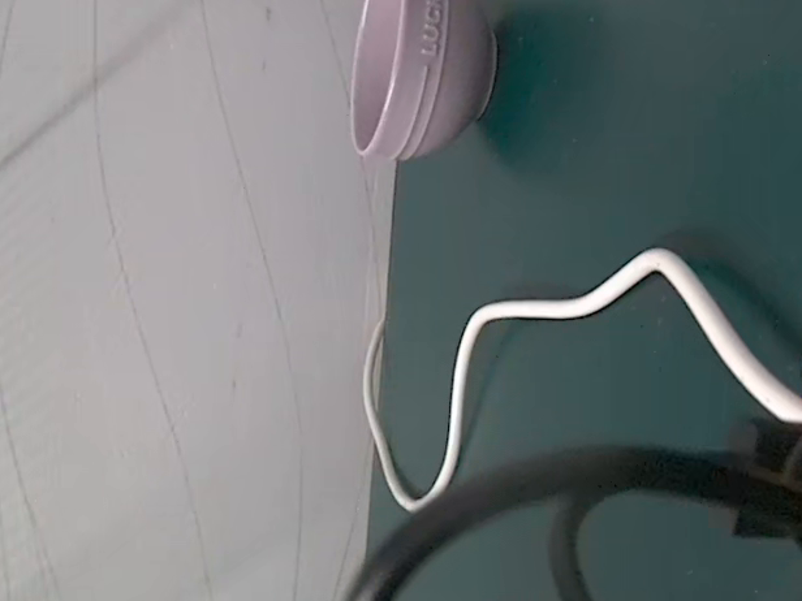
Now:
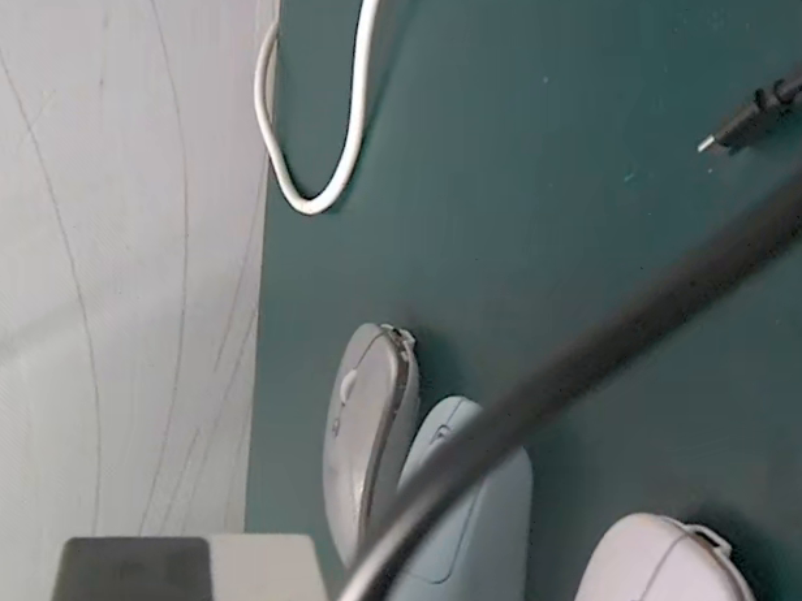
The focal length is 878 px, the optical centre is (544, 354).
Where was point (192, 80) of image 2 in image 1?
[309, 375]
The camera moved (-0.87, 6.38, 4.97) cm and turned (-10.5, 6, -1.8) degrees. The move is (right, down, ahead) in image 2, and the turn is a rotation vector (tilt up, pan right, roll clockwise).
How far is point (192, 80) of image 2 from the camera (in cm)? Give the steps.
Match in image 1: (309, 375)
Lens distortion: small, but non-square pixels can throw off triangulation
Depth ≈ 61.4 cm
